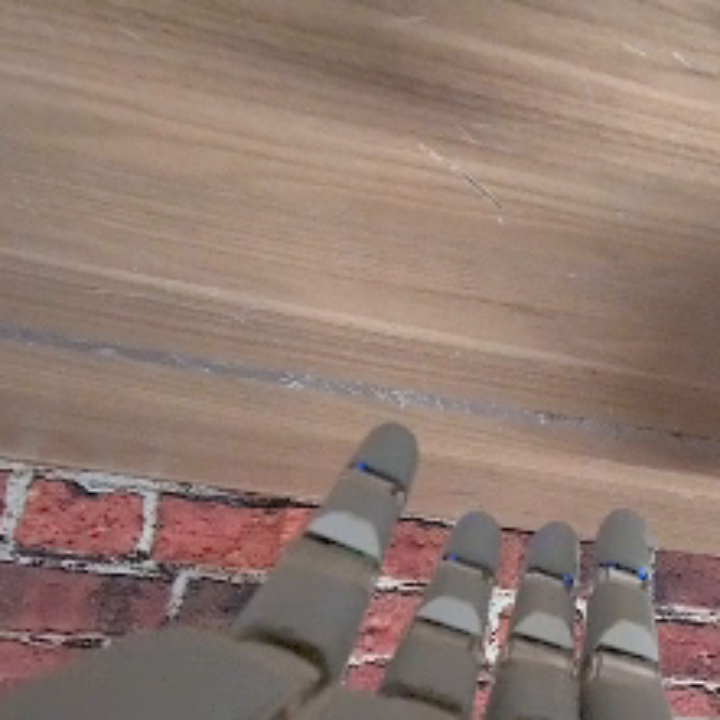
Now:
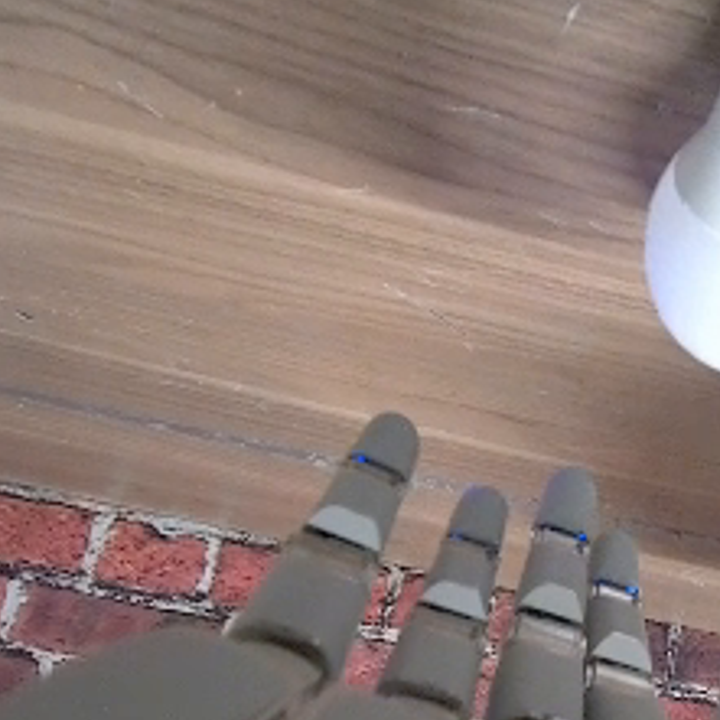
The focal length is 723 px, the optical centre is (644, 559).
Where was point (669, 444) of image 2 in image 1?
[696, 330]
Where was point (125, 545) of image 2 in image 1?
[48, 506]
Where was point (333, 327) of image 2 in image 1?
[347, 205]
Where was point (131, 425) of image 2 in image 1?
[71, 353]
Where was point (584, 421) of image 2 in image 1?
[610, 309]
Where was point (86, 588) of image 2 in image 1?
[7, 555]
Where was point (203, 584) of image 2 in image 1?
[143, 543]
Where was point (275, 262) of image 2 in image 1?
[293, 121]
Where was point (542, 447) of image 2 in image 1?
[556, 344]
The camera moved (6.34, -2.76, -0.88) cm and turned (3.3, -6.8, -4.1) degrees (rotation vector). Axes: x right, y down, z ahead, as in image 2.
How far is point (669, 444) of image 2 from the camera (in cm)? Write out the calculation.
In image 1: (696, 330)
Lens distortion: small, but non-square pixels can throw off triangulation
Depth ≈ 37.5 cm
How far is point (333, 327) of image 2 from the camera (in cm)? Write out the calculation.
In image 1: (347, 205)
Lens distortion: small, but non-square pixels can throw off triangulation
Depth ≈ 32.7 cm
